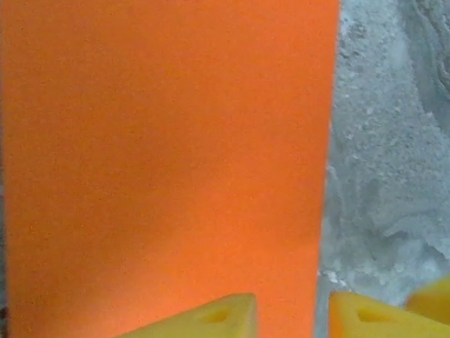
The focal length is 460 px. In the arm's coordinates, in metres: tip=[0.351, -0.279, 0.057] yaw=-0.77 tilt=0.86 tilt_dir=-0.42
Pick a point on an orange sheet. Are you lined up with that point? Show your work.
Orange sheet: pixel (166, 67)
Going straight down, the gripper lands at: (182, 262)
Gap right in the picture ≈ -0.003 m
Gap up in the picture ≈ 0.049 m
Picture right, in the arm's axes = (cos(yaw), sin(yaw)) = (cos(-0.77), sin(-0.77)) = (0.718, -0.696)
Picture up, in the arm's axes = (-sin(yaw), cos(yaw)) = (0.696, 0.718)
Move = gap right × picture right + gap up × picture up = -0.003 × (0.718, -0.696) + 0.049 × (0.696, 0.718) = (0.032, 0.037) m
Goal = tip + move = (0.351, -0.279) + (0.032, 0.037) = (0.383, -0.242) m
Length of the move = √(0.032² + 0.037²) = 0.049 m
Lined up (within 0.02 m)? 0.049 ≥ 0.02, so no
